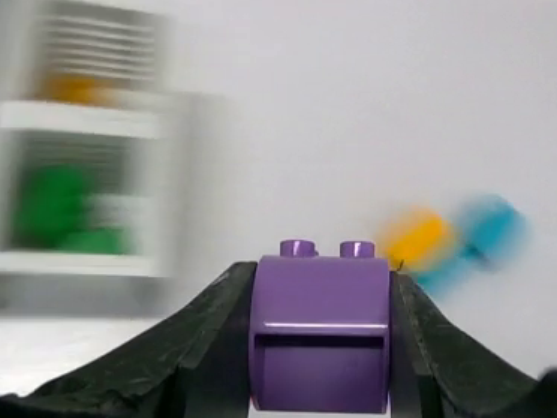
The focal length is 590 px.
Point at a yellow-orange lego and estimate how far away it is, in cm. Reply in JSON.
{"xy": [421, 240], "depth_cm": 51.7}
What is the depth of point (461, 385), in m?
0.076
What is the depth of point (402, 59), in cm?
61.3
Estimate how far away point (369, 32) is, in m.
0.611
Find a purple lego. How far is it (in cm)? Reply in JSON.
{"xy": [321, 307], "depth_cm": 12.9}
